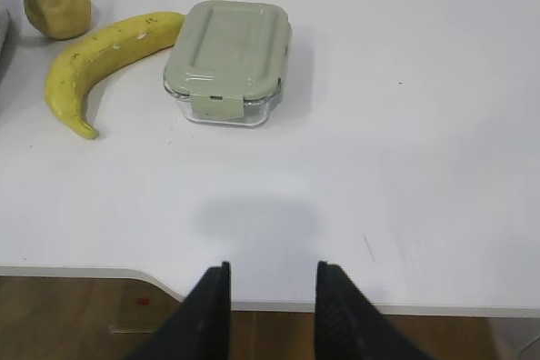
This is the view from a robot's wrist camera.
Slicing the image top to bottom at a point between the green lid @ (228, 59) and the banana @ (126, 41), would the green lid @ (228, 59) be in the left or right half?
=> right
If the green lid @ (228, 59) were spun around to face directly away from the banana @ (126, 41), which side of the picture would it be facing, right or left?
=> right
